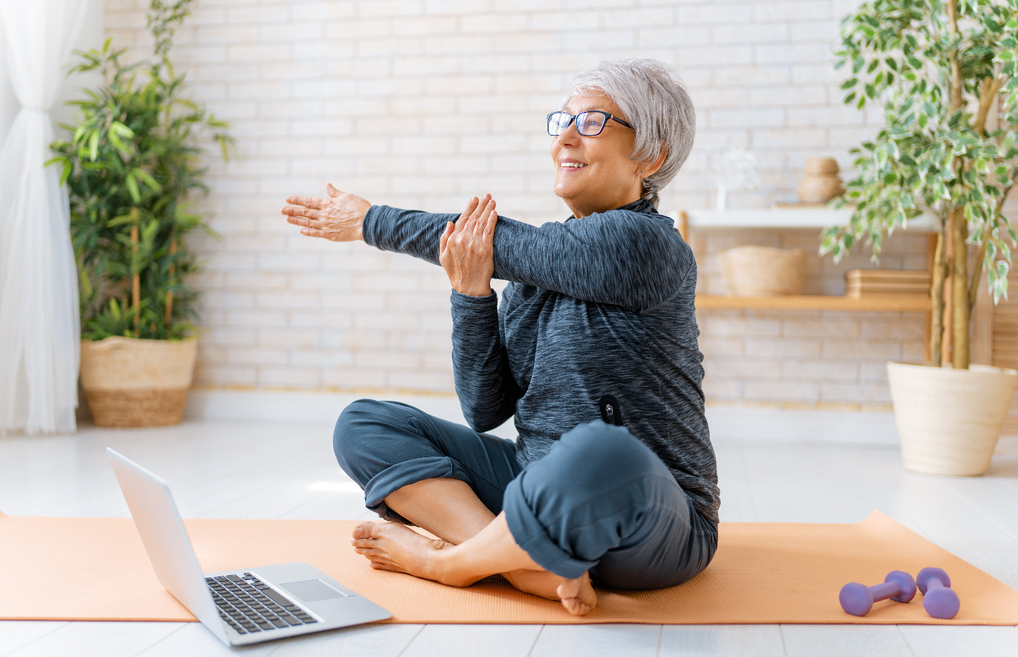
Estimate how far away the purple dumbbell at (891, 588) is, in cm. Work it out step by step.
Endpoints: (840, 603), (915, 583)
Physical span ≈ 12.9 cm
Apparent span = sqrt((915 - 840)^2 + (603 - 583)^2) = 78 px
Focal length ≈ 850 px
Depth = focal length * physical span / apparent span = 850 * 12.9 / 78 = 140.6 cm
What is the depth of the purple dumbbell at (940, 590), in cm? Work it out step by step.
Endpoints: (925, 567), (948, 619)
Physical span ≈ 9.1 cm
Apparent span = sqrt((948 - 925)^2 + (619 - 567)^2) = 57 px
Depth = focal length * physical span / apparent span = 850 * 9.1 / 57 = 135.7 cm
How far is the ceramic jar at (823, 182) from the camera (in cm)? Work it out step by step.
Endpoints: (797, 190), (844, 190)
Physical span ≈ 18.5 cm
Apparent span = 844 - 797 = 47 px
Depth = focal length * physical span / apparent span = 850 * 18.5 / 47 = 334.6 cm
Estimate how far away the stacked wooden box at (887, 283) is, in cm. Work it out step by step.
Endpoints: (845, 283), (930, 283)
Physical span ≈ 32.9 cm
Apparent span = 930 - 845 = 85 px
Depth = focal length * physical span / apparent span = 850 * 32.9 / 85 = 329.0 cm
